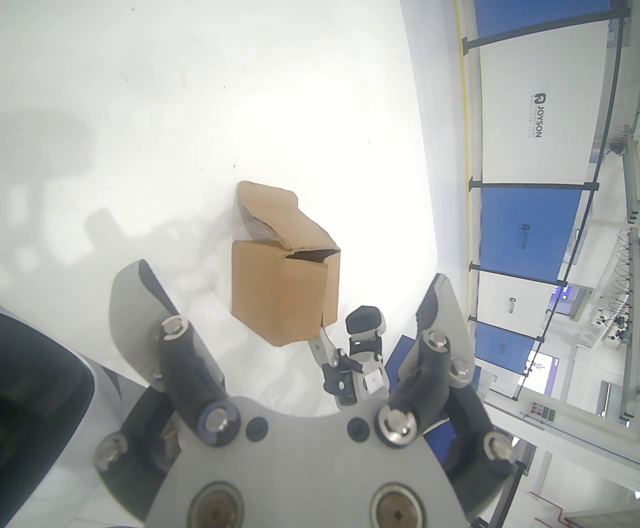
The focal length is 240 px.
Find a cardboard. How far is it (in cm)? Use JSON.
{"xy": [285, 279], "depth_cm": 20.2}
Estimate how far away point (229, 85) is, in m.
0.209
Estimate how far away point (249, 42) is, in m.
0.212
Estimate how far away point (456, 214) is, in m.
2.817
